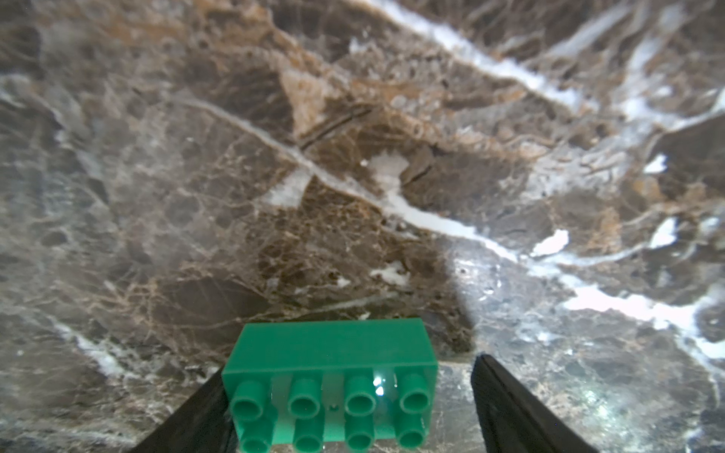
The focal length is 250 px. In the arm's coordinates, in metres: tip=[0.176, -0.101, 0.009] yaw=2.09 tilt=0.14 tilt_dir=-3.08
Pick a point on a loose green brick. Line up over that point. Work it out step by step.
Loose green brick: pixel (333, 355)
Spot straight below the gripper: (359, 370)
Gap right in the picture ≈ -0.008 m
Gap up in the picture ≈ 0.021 m
Picture right, in the arm's axes = (cos(yaw), sin(yaw)) = (cos(2.09), sin(2.09)) = (-0.496, 0.868)
Picture up, in the arm's axes = (-sin(yaw), cos(yaw)) = (-0.868, -0.496)
Move = gap right × picture right + gap up × picture up = -0.008 × (-0.496, 0.868) + 0.021 × (-0.868, -0.496) = (-0.014, -0.017) m
New position = tip + move = (0.176, -0.101) + (-0.014, -0.017) = (0.162, -0.118) m
Distance to move = √((-0.014)² + (-0.017)²) = 0.022 m
Lined up before moving (within 0.02 m)? 0.022 ≥ 0.02, so no
